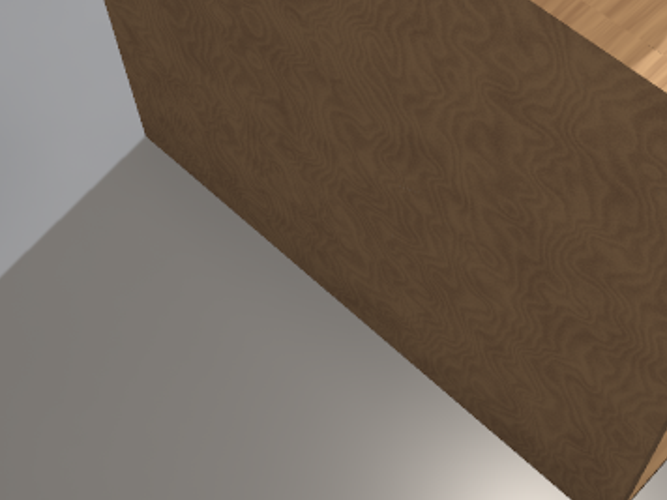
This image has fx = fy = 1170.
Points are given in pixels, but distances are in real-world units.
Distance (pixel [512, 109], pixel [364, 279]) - 19 centimeters
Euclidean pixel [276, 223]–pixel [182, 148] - 7 centimeters
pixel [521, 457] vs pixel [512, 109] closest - pixel [512, 109]
